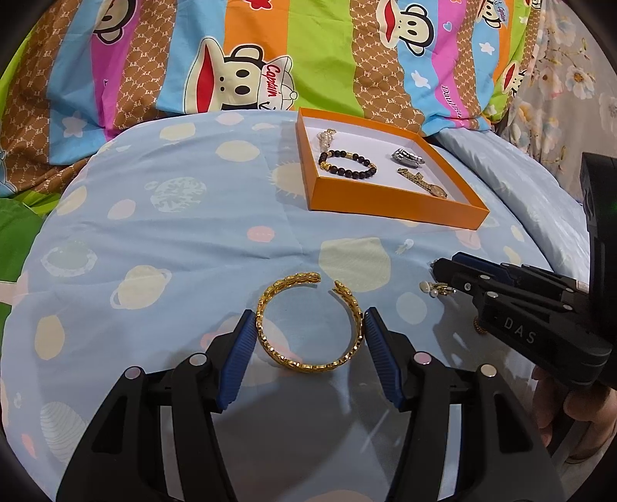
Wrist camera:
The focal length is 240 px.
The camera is 12 centimetres above the bed.
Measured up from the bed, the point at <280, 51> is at 10 centimetres.
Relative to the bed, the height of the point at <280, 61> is 8 centimetres.
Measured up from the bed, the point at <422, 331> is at 0 centimetres.
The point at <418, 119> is 3 centimetres above the bed.
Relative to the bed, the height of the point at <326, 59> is 10 centimetres.
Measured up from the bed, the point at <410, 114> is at 4 centimetres.
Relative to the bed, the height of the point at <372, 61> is 12 centimetres.
